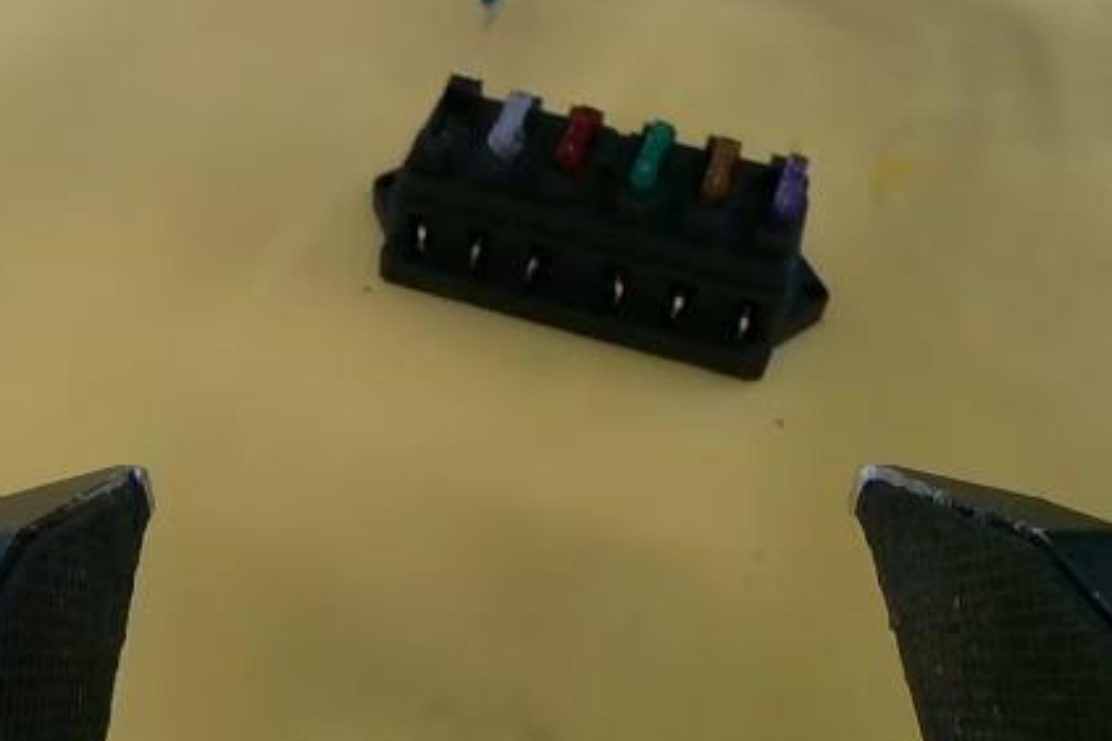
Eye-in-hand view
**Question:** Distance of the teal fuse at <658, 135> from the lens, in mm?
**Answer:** 231 mm

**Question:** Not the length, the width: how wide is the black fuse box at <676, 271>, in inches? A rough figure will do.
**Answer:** 2 in

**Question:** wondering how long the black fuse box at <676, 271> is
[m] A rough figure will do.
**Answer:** 0.10 m

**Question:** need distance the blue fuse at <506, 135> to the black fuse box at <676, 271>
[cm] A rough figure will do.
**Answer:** 5 cm

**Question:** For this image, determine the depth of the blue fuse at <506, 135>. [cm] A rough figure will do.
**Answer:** 24 cm

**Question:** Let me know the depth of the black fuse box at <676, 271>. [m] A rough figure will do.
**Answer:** 0.23 m

